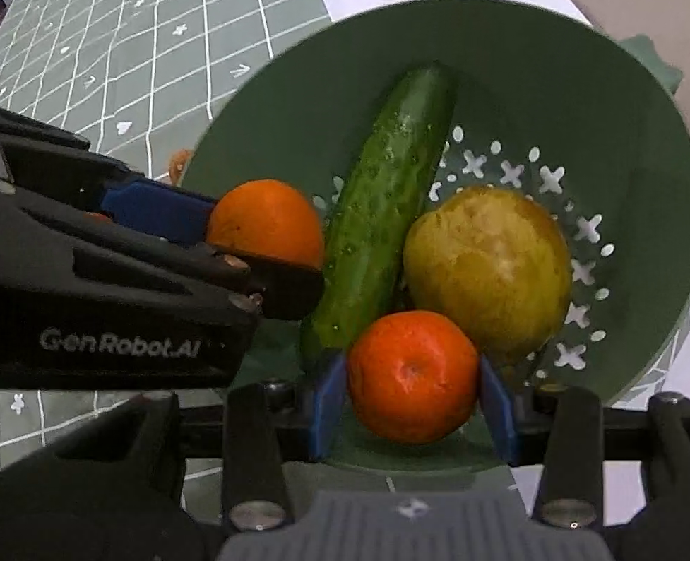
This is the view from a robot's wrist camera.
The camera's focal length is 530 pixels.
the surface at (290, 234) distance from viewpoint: 171 mm
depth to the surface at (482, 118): 249 mm
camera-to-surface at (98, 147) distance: 365 mm
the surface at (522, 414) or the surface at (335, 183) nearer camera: The surface at (522, 414)
